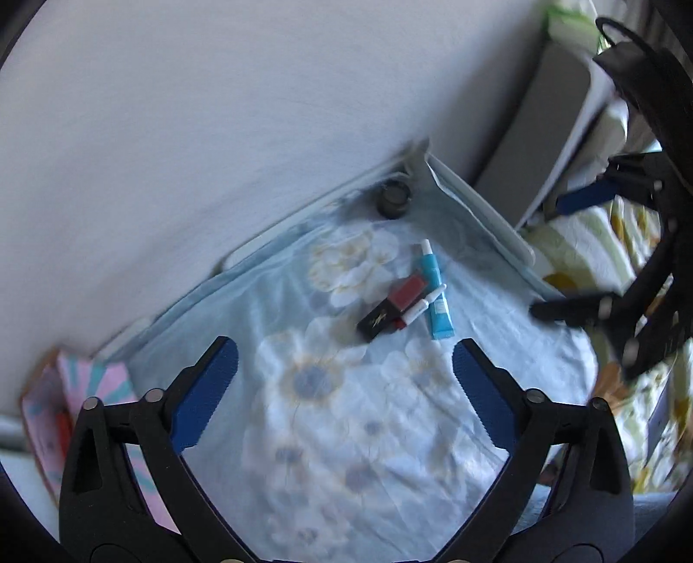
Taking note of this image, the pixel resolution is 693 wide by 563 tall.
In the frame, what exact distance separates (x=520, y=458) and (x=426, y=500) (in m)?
0.259

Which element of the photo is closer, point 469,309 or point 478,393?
point 478,393

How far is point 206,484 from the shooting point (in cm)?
19.6

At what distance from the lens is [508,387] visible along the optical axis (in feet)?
0.229

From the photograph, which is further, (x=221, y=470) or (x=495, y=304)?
(x=495, y=304)

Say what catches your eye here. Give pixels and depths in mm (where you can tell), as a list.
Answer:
- slim white stick (422, 309): 282 mm
- red-and-black lipstick box (392, 305): 278 mm
- floral cloth (368, 433): 241 mm
- small dark jar (393, 198)

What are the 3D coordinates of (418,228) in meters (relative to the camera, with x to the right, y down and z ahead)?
(0.099, -0.074, 0.342)

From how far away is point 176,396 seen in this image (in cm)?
6.6

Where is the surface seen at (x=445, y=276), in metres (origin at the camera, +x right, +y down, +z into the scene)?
(0.124, -0.009, 0.312)

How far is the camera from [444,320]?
27.7cm

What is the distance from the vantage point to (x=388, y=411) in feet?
0.819

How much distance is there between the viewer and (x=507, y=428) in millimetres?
61

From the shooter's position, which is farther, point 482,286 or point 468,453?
point 482,286

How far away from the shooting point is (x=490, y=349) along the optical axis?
271 mm

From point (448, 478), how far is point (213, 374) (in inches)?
10.76

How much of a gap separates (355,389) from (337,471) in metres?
0.092

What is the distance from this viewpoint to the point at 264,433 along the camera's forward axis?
229 mm

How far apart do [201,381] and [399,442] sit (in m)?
0.232
